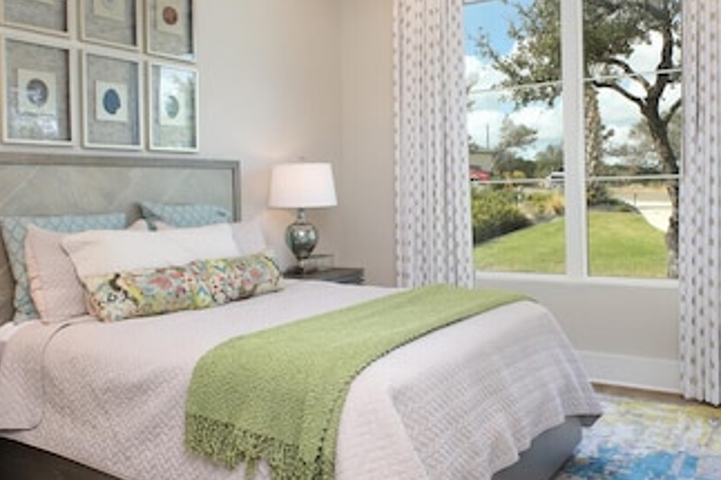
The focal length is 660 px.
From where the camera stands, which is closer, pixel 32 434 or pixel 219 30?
pixel 32 434

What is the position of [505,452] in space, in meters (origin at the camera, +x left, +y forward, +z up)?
(-0.50, 2.24, -0.71)

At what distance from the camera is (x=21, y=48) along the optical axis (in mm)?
3182

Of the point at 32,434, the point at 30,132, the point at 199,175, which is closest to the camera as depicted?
the point at 32,434

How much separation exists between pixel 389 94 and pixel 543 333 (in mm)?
2655

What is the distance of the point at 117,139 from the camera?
3618 mm

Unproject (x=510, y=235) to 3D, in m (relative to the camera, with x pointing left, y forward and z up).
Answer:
(-1.07, 4.64, 0.04)

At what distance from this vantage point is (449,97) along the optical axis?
455 cm

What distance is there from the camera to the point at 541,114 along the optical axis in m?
4.43

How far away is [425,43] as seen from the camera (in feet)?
15.3

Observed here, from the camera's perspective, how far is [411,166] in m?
4.77

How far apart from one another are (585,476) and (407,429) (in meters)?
1.44

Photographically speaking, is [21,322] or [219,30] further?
[219,30]

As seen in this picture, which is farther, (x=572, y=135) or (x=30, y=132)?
(x=572, y=135)

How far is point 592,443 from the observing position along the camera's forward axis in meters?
3.25

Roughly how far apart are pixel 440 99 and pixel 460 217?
2.78 ft

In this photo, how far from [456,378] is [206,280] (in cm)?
142

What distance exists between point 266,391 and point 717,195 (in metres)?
2.91

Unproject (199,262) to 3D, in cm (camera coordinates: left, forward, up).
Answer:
(76, 327, -10)

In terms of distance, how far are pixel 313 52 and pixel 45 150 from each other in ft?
7.24

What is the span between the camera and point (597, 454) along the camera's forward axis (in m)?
3.11

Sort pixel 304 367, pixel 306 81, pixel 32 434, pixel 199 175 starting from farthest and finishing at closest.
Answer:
pixel 306 81 → pixel 199 175 → pixel 32 434 → pixel 304 367

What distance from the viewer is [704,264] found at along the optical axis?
3.71 meters
